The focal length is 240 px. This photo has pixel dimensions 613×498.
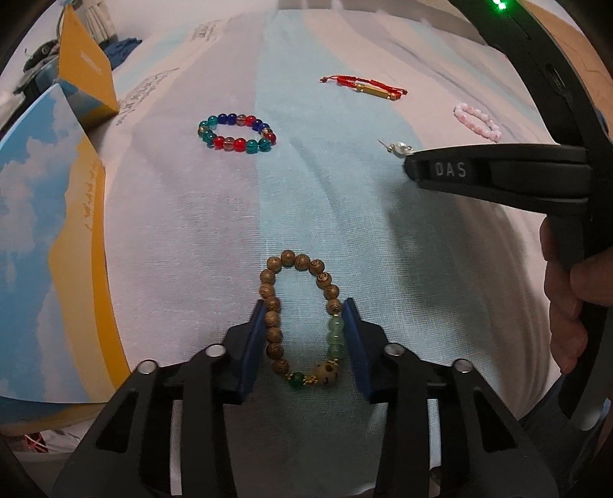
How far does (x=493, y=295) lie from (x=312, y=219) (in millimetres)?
134

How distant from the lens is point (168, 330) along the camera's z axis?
0.109m

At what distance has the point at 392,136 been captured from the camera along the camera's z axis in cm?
18.1

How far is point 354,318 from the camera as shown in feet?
0.327

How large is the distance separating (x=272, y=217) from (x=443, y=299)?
0.377 ft

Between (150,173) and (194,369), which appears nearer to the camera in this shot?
(194,369)

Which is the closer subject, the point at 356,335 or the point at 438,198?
the point at 356,335

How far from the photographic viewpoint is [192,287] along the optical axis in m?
0.120

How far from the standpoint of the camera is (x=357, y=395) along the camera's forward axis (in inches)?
3.85

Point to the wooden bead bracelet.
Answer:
(301, 318)

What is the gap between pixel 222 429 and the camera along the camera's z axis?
0.050 meters

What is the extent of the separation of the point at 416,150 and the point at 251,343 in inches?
7.55

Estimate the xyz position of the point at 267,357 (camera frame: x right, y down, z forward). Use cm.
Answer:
(-1.8, 5.1, 10.6)

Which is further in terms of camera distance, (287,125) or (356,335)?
(287,125)

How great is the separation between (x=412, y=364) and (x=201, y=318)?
10.2 centimetres

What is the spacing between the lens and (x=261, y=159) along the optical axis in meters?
0.162

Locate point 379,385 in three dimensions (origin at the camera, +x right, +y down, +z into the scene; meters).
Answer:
(0.025, 0.044, 0.066)

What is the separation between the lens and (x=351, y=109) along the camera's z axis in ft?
0.654
